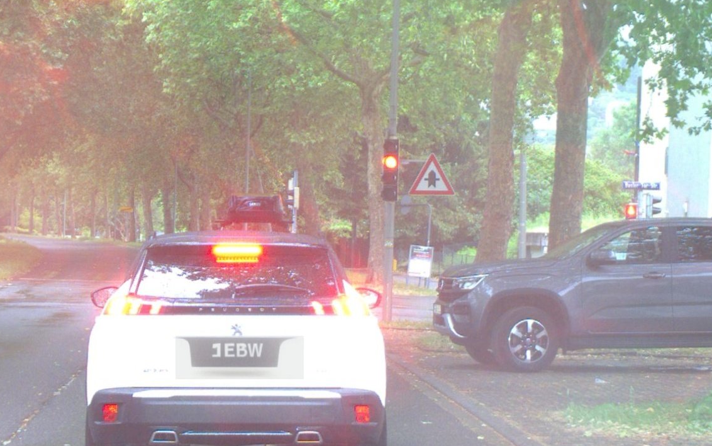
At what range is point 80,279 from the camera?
12008 mm

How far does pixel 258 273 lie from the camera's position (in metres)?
12.0

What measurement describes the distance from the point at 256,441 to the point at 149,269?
1135 mm

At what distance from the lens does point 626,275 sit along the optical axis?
82.0 feet

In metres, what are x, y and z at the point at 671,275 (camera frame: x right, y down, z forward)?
(3.66, 0.61, 25.09)

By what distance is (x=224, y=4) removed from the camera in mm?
59071

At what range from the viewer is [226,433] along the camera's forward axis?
11942 millimetres

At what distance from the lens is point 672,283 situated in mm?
25102

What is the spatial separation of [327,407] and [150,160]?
168 centimetres

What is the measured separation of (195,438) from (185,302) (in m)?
0.75

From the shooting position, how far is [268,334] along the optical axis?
1192 cm

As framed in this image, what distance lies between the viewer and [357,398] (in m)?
12.0

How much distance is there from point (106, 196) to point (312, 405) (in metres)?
1.63

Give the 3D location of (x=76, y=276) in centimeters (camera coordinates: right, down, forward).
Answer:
(-155, 30, 1195)

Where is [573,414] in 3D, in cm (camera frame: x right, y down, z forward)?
(189, 164, 1874)

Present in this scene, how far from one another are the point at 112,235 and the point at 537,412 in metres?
7.61

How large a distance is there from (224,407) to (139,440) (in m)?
0.53

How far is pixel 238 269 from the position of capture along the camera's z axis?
1201 centimetres
